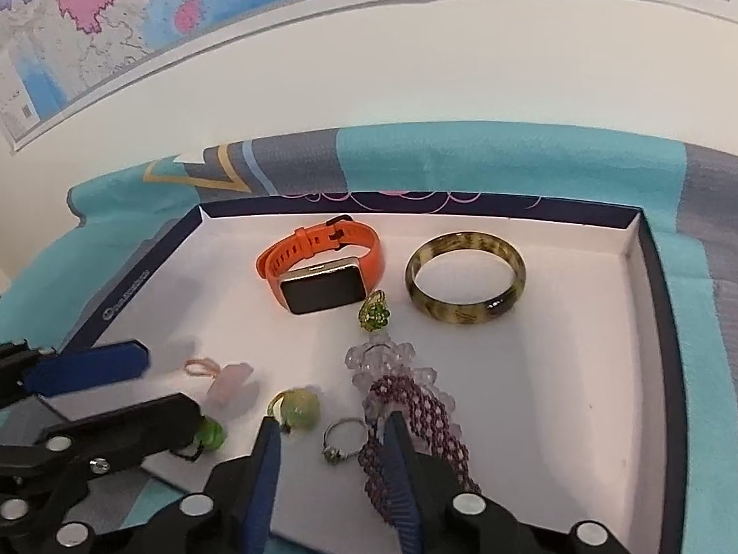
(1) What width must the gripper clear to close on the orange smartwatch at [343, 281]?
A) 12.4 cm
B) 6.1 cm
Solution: B
